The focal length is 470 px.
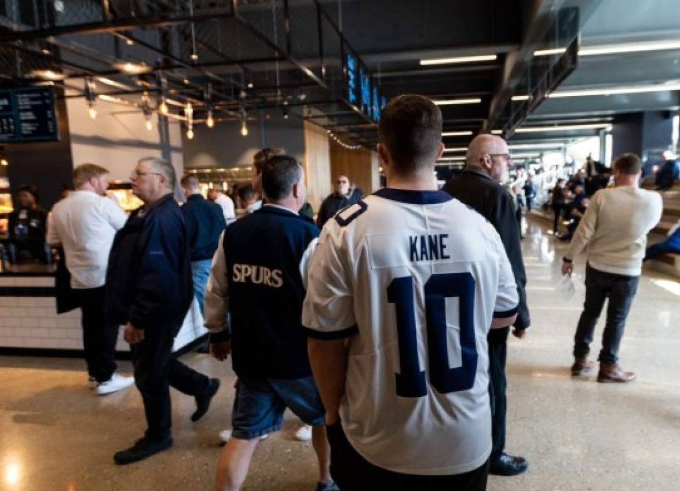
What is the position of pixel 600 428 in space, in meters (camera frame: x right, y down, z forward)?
(1.51, 1.06, 2.74)

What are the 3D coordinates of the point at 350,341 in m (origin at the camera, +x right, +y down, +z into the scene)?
(0.03, 0.24, 1.19)

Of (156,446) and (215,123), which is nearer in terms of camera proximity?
(156,446)

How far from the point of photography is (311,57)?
8460 mm

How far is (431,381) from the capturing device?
114 cm

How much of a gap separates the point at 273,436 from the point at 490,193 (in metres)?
1.83

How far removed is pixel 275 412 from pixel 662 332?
4084 millimetres

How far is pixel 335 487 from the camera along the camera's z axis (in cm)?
220

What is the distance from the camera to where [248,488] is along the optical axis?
2.27 metres

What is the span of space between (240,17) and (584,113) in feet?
47.4

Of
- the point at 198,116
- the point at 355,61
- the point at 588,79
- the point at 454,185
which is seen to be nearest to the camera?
the point at 454,185

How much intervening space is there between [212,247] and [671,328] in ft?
14.2

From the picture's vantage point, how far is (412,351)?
112 cm

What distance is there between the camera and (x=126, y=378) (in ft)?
12.0

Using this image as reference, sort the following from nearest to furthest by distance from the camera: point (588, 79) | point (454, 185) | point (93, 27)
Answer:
1. point (454, 185)
2. point (93, 27)
3. point (588, 79)

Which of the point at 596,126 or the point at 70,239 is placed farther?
the point at 596,126

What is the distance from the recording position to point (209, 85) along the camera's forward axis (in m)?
7.57

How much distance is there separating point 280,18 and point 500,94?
564 cm

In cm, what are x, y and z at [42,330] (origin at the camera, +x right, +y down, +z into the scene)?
(-269, 77, 428)

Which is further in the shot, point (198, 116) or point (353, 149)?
point (353, 149)

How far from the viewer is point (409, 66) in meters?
10.3

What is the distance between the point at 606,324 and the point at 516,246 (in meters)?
1.70

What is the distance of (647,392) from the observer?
10.5ft
